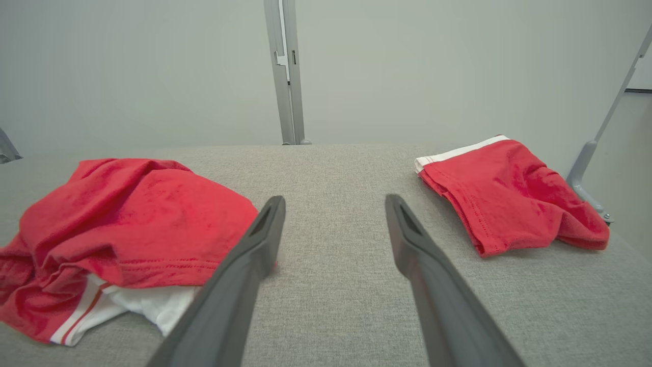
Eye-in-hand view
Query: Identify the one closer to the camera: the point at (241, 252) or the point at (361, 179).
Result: The point at (241, 252)
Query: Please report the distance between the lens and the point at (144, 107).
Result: 71.4 centimetres
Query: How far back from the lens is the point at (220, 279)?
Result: 7.0 centimetres
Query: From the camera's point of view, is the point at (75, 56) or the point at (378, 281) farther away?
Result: The point at (75, 56)
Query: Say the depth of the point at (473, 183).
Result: 25.4 centimetres
